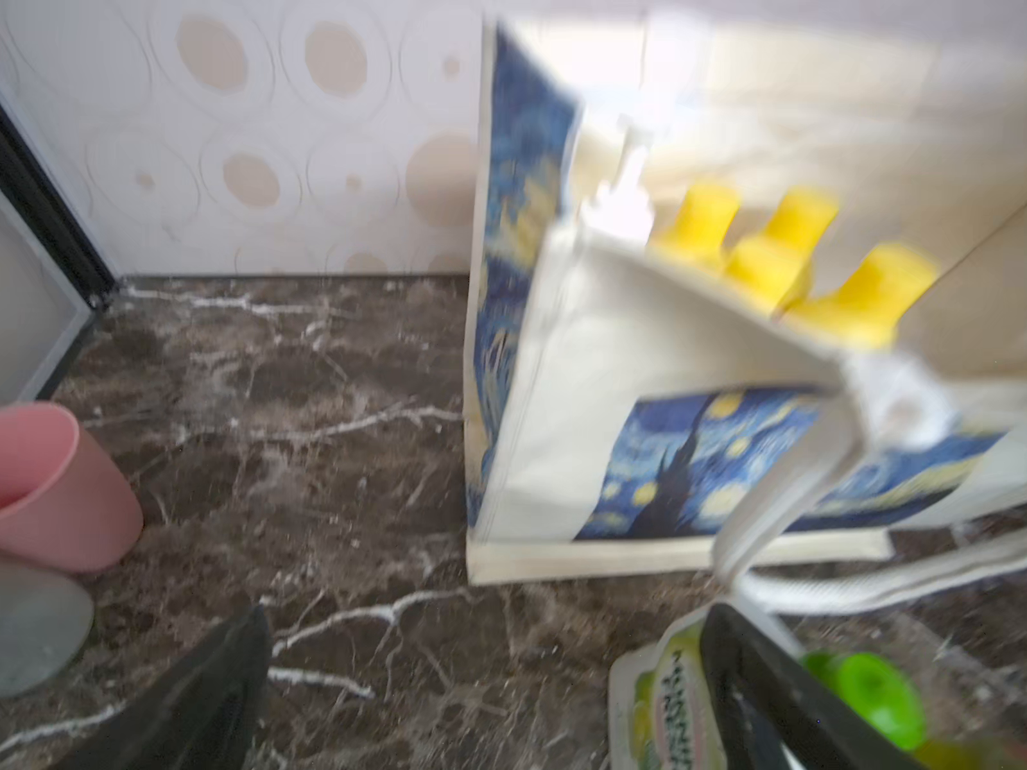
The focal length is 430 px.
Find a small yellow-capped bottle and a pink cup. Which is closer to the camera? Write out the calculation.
Small yellow-capped bottle: pixel (859, 314), depth ≈ 20.3 cm
Pink cup: pixel (17, 482), depth ≈ 28.4 cm
Depths: 20.3 < 28.4
Answer: small yellow-capped bottle
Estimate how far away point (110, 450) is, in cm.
37.5
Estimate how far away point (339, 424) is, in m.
0.41
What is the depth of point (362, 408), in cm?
42.0
